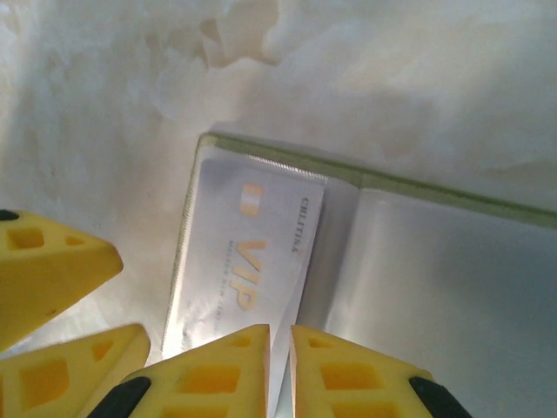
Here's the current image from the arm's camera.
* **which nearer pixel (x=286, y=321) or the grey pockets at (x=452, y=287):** grey pockets at (x=452, y=287)
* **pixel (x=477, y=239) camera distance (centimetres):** 9.3
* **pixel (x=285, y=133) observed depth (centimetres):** 12.5
